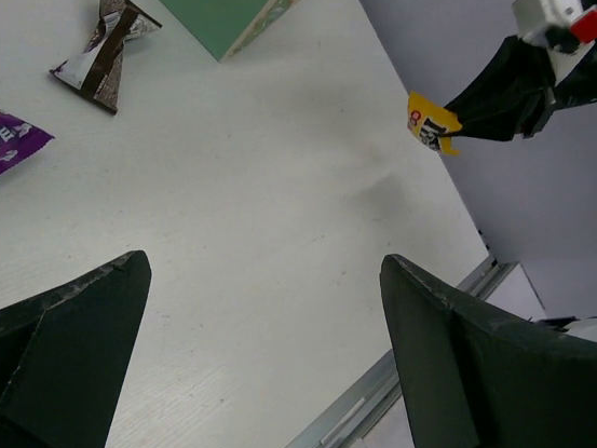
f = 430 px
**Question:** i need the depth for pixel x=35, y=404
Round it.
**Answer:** 0.08m, roughly.

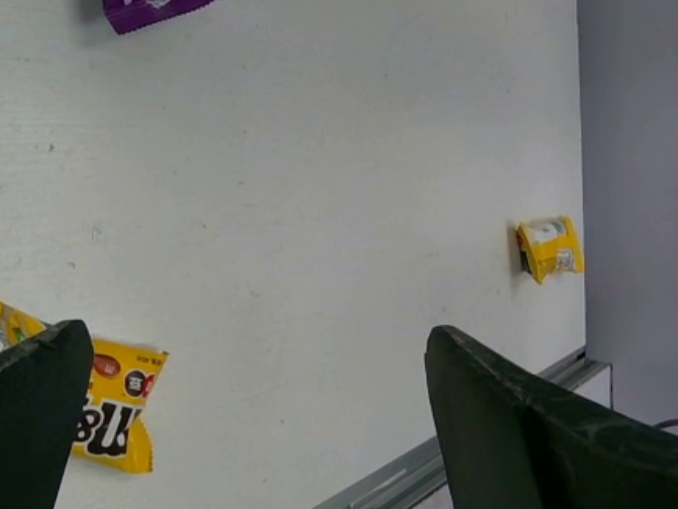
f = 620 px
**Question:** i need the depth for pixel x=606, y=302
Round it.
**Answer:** 0.84m, roughly.

